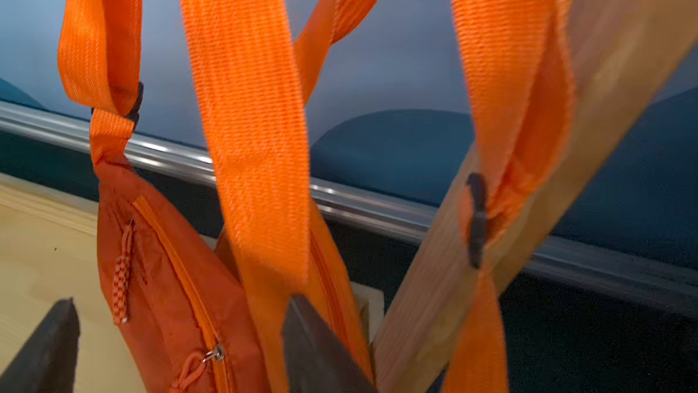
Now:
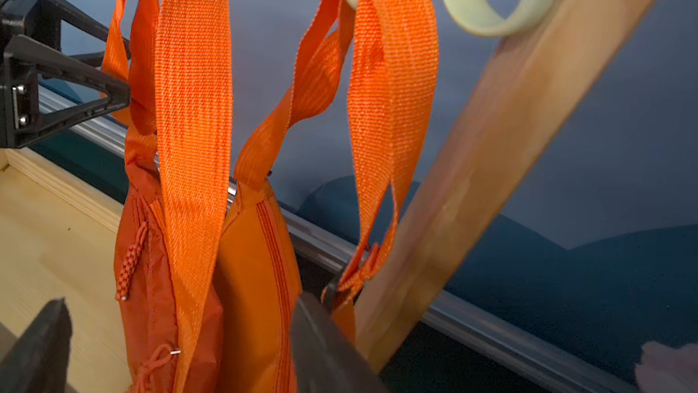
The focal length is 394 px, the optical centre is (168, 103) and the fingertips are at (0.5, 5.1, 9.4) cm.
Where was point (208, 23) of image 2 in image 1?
out of view
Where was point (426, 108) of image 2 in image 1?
out of view
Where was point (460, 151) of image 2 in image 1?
out of view
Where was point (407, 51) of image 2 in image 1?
out of view
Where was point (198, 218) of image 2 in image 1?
[267, 171]
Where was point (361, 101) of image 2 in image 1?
out of view
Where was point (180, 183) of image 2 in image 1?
[233, 132]
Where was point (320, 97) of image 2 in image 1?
[357, 4]
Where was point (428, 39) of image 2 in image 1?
out of view
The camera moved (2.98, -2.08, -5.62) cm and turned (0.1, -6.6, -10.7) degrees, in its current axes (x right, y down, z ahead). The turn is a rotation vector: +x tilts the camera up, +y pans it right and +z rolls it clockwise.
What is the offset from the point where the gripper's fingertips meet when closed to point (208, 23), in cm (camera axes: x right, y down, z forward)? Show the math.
In image 1: out of view, so can't triangulate
Estimated depth ≈ 18.8 cm
Right of the camera ≈ 1.9 cm
Down from the camera ≈ -3.6 cm
From the fingertips = (right, down, depth) − fingertips = (1.9, -3.6, 18.8) − (0.5, 5.1, 9.4) = (1.4, -8.7, 9.4) cm
Between the fingers? no
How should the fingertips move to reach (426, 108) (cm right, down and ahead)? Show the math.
In image 1: out of view, so can't triangulate
Estimated depth ≈ 15.1 cm
Right of the camera = (x − centre x) × depth ÷ focal length = (426 − 168) × 15.1 ÷ 394 = 9.9 cm
Down from the camera = (y − centre y) × depth ÷ focal length = (108 − 103) × 15.1 ÷ 394 = 0.2 cm
From the fingertips = (right, down, depth) − fingertips = (9.9, 0.2, 15.1) − (0.5, 5.1, 9.4) = (9.4, -4.9, 5.7) cm
Between the fingers? no
